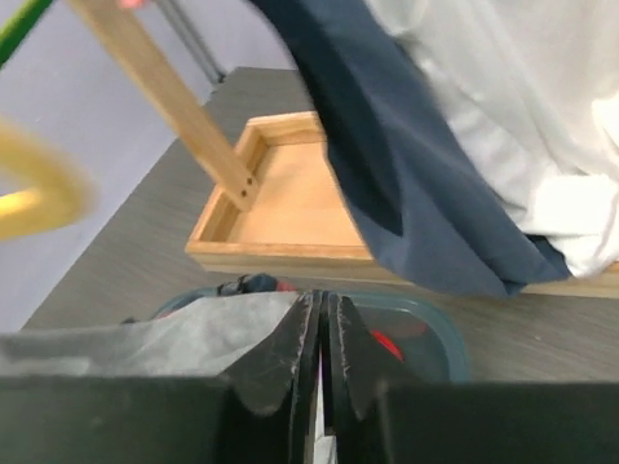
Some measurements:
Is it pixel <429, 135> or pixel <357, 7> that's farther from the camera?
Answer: pixel <429, 135>
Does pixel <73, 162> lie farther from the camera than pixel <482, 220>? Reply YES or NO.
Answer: YES
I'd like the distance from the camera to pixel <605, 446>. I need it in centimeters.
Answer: 3.0
